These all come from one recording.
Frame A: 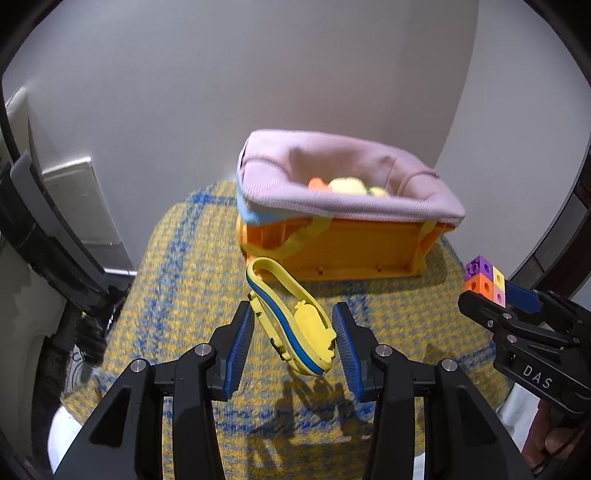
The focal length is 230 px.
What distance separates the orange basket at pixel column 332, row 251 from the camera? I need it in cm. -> 27.6
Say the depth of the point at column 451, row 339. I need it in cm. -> 28.1
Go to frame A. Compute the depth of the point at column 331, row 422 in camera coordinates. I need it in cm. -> 19.4
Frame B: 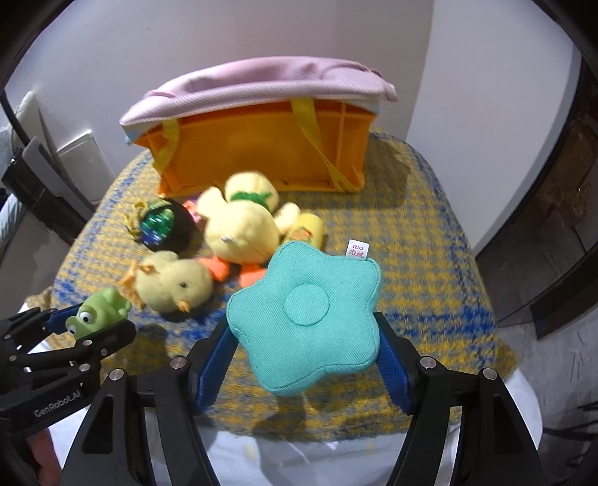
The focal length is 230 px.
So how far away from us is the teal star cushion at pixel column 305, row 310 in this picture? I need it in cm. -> 9.8
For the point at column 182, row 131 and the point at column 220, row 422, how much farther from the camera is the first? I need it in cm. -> 6.1
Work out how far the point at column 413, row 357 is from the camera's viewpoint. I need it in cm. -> 7.4
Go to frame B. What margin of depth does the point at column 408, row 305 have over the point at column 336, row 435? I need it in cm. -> 6.4
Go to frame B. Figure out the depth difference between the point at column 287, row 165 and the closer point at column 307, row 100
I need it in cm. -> 9.5
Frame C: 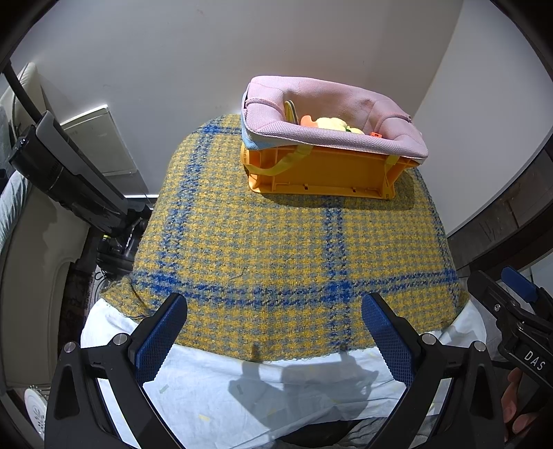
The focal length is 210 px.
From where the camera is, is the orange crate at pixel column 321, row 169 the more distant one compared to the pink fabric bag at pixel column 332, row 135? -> Yes
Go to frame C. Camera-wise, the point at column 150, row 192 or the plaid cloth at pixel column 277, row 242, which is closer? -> plaid cloth at pixel column 277, row 242
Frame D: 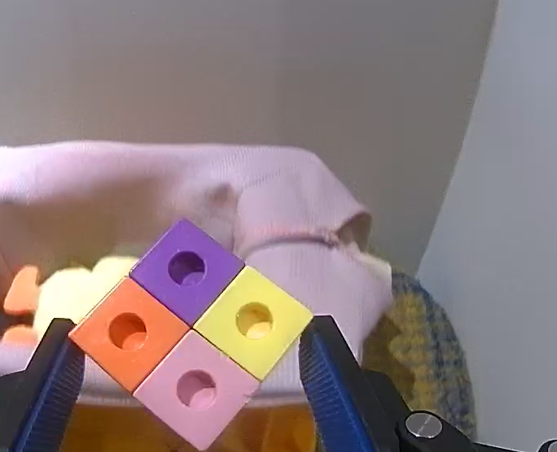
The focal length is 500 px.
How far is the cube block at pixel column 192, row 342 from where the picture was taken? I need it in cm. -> 10.6
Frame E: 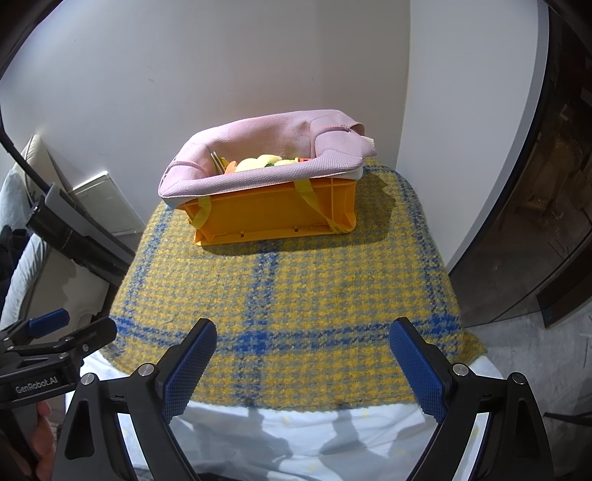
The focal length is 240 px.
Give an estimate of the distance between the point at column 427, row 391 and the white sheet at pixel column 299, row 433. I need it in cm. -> 24.1
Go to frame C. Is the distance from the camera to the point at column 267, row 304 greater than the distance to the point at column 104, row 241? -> No
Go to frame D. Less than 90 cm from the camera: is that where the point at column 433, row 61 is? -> Yes
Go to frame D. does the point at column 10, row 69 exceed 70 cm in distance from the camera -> No
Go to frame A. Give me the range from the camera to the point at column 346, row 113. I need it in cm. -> 37.3
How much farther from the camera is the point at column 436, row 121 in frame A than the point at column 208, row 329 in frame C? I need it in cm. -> 9.6
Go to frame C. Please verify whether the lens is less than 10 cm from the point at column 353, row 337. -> No
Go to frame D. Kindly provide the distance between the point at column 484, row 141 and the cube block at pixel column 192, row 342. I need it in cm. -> 41.7
